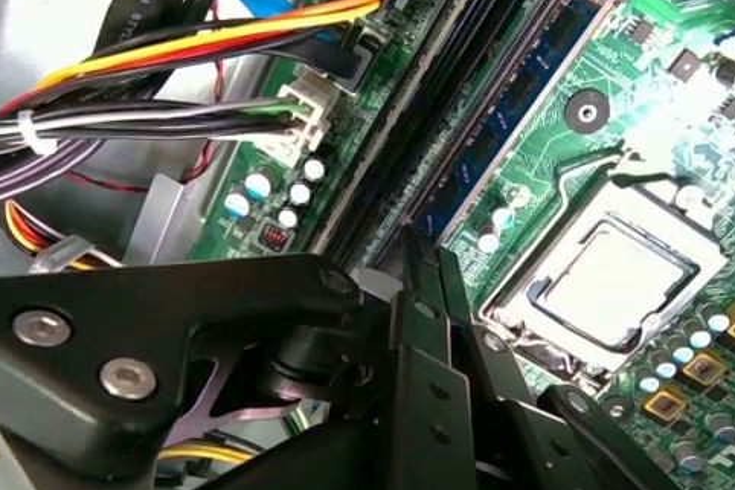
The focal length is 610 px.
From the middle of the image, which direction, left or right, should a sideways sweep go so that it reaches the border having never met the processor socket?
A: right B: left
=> B: left
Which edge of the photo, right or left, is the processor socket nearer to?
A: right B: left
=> A: right
